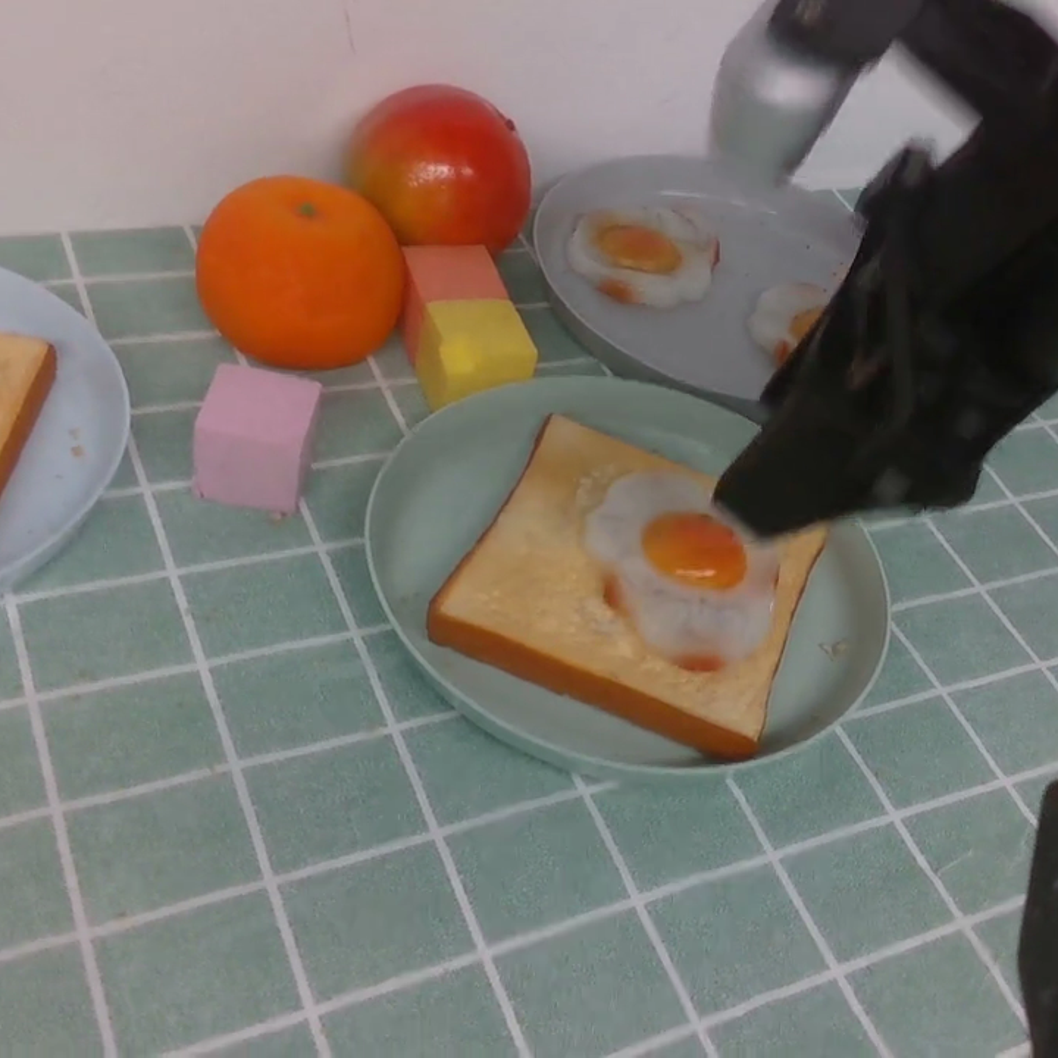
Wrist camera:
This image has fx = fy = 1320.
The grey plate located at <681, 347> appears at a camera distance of 0.595 metres.
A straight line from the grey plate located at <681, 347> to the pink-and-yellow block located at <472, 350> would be 0.128 metres long.
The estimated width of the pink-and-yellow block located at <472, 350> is 0.046 metres.
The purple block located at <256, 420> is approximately 0.037 metres in width.
